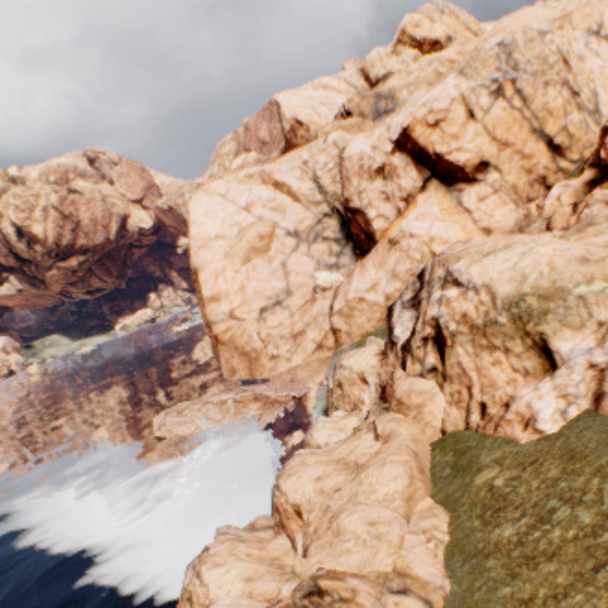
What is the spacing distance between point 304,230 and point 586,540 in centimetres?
5772

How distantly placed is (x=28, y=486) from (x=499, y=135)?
53320 millimetres

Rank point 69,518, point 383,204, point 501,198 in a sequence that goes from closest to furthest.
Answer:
point 69,518 < point 501,198 < point 383,204

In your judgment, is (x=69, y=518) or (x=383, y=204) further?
(x=383, y=204)

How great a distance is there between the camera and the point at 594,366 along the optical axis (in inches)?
801

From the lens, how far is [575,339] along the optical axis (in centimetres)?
2168

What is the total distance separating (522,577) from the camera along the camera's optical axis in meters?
14.6

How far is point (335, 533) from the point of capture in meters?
18.8

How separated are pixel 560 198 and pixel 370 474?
136ft

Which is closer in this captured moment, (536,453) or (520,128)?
(536,453)

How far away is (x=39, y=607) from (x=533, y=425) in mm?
25042

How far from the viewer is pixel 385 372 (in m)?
30.9

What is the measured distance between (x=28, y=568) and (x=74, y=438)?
93.9ft

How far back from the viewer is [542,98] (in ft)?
198

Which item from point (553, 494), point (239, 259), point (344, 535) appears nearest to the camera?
point (553, 494)

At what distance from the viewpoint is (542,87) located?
60.4 metres

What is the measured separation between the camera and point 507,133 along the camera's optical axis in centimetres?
5997

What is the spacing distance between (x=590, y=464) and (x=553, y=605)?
18.1 feet

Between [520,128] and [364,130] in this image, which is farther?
[364,130]

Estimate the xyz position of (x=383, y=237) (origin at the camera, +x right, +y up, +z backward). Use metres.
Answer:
(8.22, 6.44, -61.58)

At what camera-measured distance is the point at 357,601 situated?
582 inches

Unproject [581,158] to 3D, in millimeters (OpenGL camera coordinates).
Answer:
(28277, 14625, -60827)

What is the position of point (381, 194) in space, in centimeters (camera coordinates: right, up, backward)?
(820, 1081, -6324)
